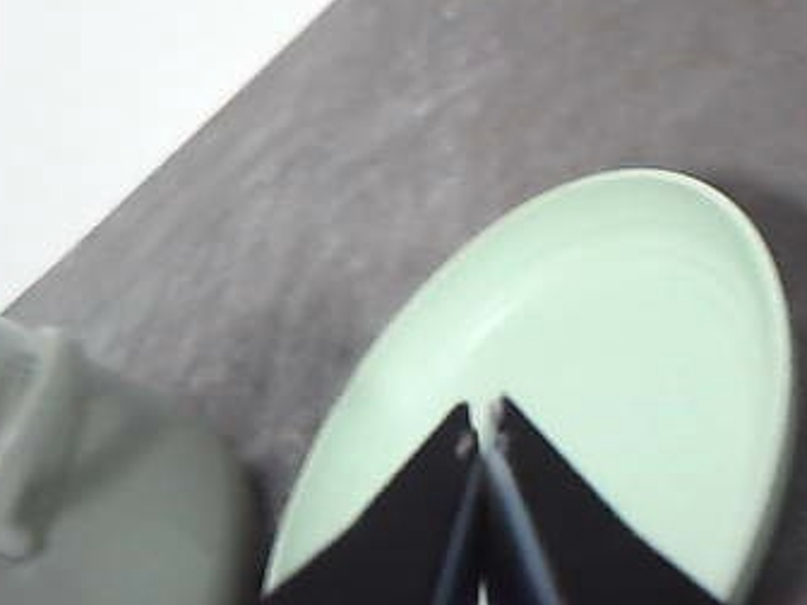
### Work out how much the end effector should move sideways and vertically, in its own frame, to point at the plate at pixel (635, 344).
right by 46 millimetres; down by 80 millimetres

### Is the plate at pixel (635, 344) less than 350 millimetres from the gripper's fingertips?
yep

